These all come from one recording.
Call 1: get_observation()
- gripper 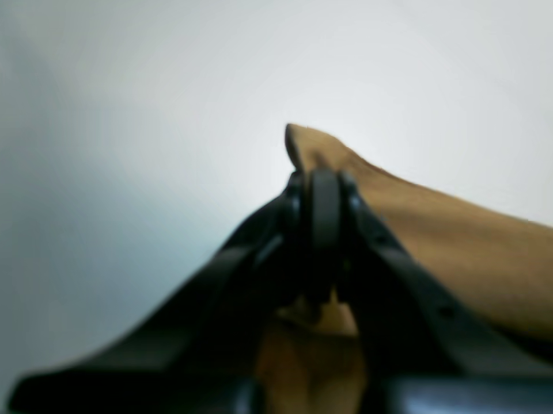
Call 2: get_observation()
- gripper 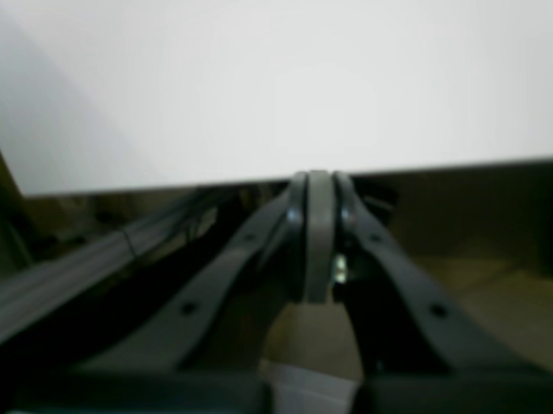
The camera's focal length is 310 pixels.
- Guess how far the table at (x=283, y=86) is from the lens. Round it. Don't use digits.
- six inches
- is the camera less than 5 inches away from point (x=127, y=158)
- no
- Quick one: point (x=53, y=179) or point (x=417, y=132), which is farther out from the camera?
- point (x=53, y=179)
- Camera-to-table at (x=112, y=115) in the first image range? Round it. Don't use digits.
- nine inches
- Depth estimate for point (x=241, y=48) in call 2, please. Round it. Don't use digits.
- six inches
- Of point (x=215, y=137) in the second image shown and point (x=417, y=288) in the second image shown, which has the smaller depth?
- point (x=417, y=288) in the second image shown
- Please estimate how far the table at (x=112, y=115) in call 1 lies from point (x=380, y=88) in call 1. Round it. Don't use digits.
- eight inches
